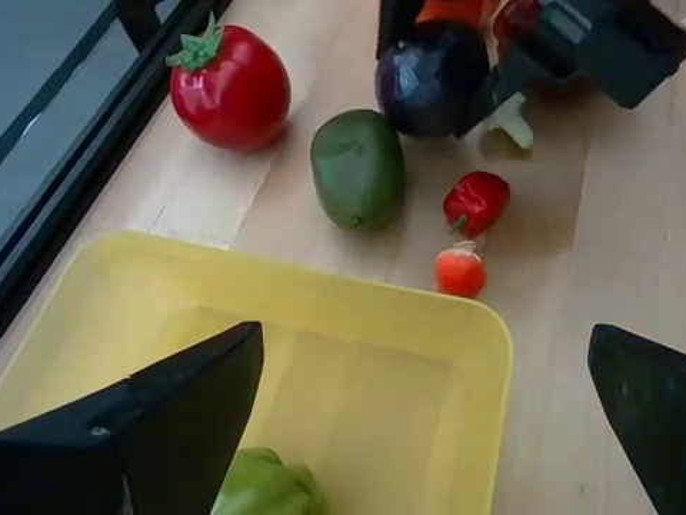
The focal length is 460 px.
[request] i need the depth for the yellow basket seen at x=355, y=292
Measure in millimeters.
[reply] 207 millimeters.
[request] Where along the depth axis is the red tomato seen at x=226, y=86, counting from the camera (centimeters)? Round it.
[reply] 26 centimeters.
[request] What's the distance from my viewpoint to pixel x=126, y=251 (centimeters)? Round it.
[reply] 23 centimeters.
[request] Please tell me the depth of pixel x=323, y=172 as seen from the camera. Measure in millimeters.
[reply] 245 millimeters.
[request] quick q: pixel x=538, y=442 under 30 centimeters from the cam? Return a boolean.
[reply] True
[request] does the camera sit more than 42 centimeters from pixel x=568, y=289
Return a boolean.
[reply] False
